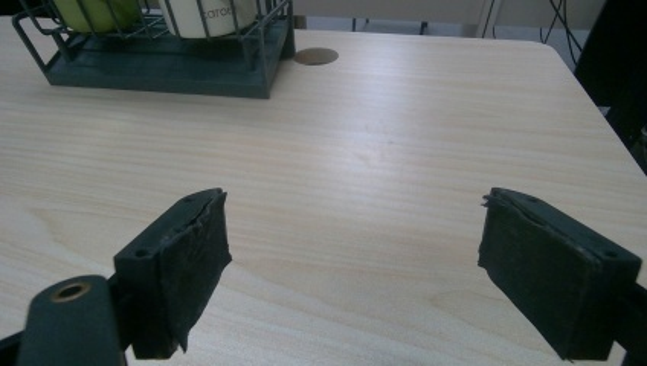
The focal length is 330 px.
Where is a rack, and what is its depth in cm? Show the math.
Pixel: (136, 57)
Opposite edges: (28, 48), (293, 48)
Apparent span = 293 − 28 = 265 px
True span ≈ 24.8 cm
Depth = focal length × true span ÷ apparent span = 330 × 24.8 ÷ 265 = 30.9 cm
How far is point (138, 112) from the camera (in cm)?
28.5
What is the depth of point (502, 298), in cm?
15.3
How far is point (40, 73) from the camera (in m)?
0.350
